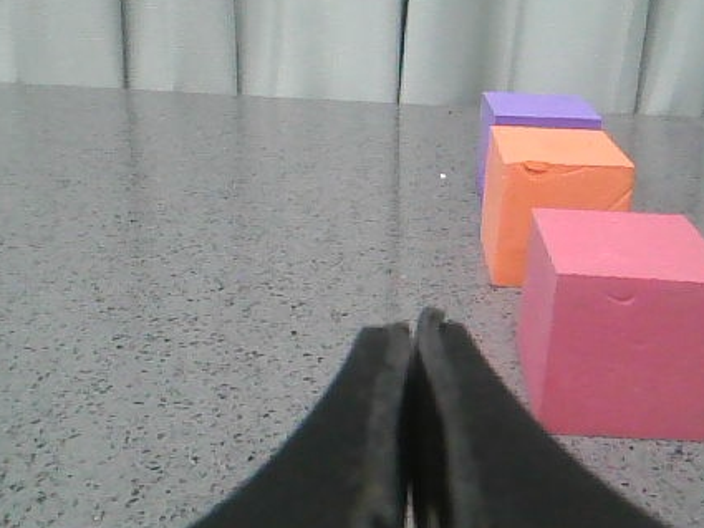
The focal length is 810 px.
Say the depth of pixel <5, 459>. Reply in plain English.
The range from the camera to pixel <5, 459> is 262 mm.

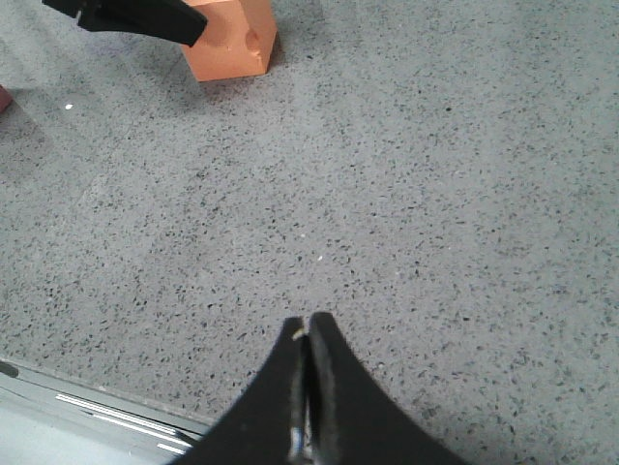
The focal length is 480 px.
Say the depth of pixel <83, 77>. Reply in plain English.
The range from the camera to pixel <83, 77> is 442 mm.

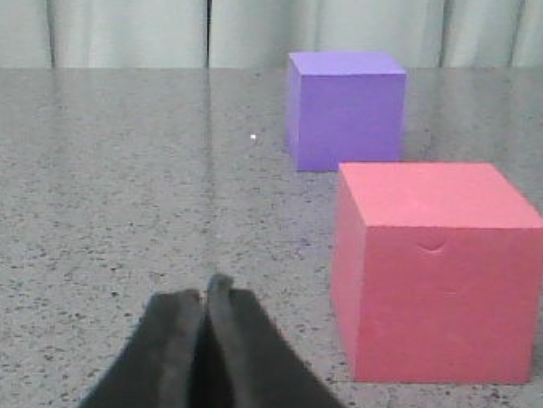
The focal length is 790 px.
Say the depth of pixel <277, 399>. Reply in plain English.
The range from the camera to pixel <277, 399> is 87 mm.

